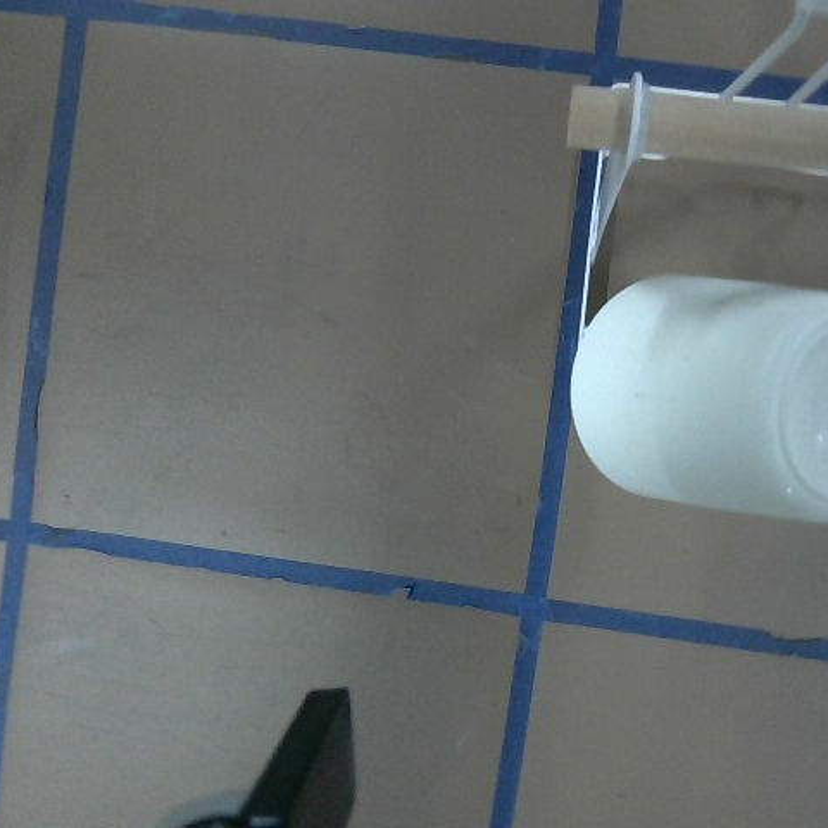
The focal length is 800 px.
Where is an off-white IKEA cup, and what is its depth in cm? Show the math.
Location: (728, 395)
Endpoints: (734, 510), (762, 285)
Size in the image = sqrt((762 - 734)^2 + (510 - 285)^2) = 227 px
Physical size: about 6.0 cm
Distance = focal length * physical size / size in the image = 800 * 6.0 / 227 = 21.1 cm
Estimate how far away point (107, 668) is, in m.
0.365
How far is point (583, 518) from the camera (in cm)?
35.4
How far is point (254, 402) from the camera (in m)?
0.358
